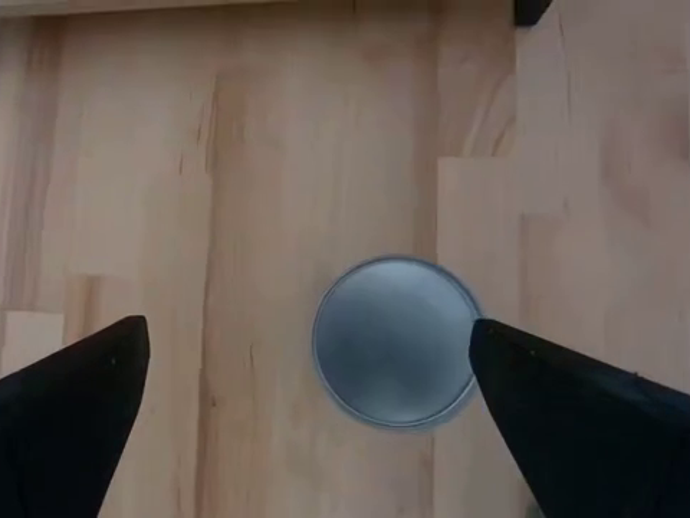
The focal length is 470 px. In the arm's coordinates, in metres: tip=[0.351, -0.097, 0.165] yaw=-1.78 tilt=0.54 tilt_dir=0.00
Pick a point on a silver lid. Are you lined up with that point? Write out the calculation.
Silver lid: pixel (397, 315)
Where the gripper would land: (328, 346)
Error right in the picture: about 0.027 m
Error up in the picture: about 0.012 m
Picture right, in the arm's axes = (cos(yaw), sin(yaw)) = (cos(-1.78), sin(-1.78)) = (-0.208, -0.978)
Picture up, in the arm's axes = (-sin(yaw), cos(yaw)) = (0.978, -0.208)
Move = error right * picture right + error up * picture up = 0.027 * (-0.208, -0.978) + 0.012 * (0.978, -0.208) = (0.006, -0.029) m
New position = tip + move = (0.351, -0.097) + (0.006, -0.029) = (0.357, -0.126) m
Distance to move = sqrt(0.006^2 + (-0.029)^2) = 0.030 m
Lined up (within 0.02 m)? 0.030 >= 0.02, so no
